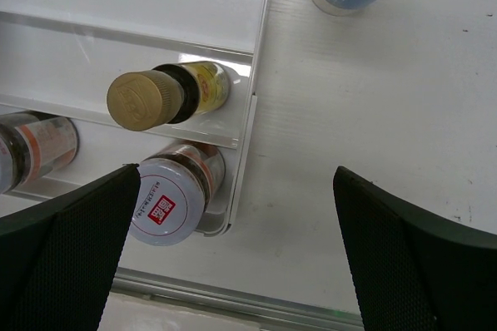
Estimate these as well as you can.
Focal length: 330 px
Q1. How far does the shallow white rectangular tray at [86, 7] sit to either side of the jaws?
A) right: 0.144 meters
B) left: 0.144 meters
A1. B

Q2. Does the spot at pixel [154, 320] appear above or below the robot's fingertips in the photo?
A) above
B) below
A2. B

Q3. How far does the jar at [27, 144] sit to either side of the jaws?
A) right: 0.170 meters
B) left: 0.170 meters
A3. B

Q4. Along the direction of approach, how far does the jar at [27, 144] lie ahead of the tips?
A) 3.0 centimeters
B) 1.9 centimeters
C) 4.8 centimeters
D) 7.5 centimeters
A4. D

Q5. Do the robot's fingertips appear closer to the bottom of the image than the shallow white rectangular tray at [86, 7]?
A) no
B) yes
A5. B

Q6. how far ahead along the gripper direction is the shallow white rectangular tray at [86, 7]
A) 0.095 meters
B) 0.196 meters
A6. B

